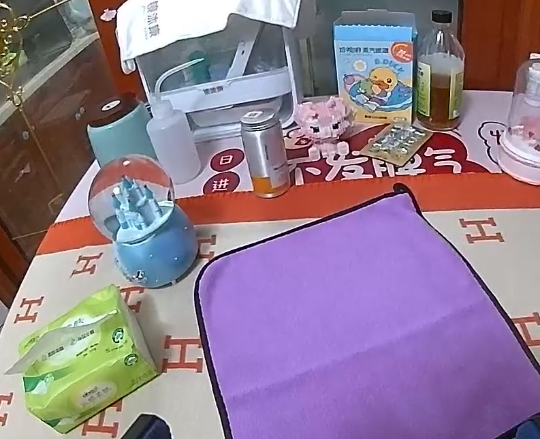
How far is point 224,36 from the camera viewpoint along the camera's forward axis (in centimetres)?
60.6

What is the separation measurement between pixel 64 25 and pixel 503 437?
41.00 inches

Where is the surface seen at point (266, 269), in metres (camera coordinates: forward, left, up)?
(0.459, 0.004, -0.055)

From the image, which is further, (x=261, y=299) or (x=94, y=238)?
(x=94, y=238)

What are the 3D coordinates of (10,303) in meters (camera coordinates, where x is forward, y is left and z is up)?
(1.275, 0.941, -0.241)

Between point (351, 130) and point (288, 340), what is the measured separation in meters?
0.366

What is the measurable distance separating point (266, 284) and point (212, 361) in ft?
0.335

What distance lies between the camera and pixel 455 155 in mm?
577

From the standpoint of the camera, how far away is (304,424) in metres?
0.319

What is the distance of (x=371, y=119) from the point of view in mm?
670

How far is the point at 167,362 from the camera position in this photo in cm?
40.0

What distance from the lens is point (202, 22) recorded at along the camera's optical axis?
54.9 centimetres

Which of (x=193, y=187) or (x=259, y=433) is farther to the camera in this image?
(x=193, y=187)

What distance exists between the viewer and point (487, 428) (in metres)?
0.278

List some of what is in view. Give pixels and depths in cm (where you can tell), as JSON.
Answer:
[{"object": "crinkly green tissue pack", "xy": [86, 362], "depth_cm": 34.7}, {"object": "soft purple towel", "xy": [369, 345], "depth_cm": 36.4}, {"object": "round glass snow globe", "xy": [144, 232]}]

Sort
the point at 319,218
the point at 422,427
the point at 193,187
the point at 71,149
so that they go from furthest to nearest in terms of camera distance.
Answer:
the point at 71,149
the point at 193,187
the point at 319,218
the point at 422,427

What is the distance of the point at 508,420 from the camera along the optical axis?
0.277 meters

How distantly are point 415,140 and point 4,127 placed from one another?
1019mm
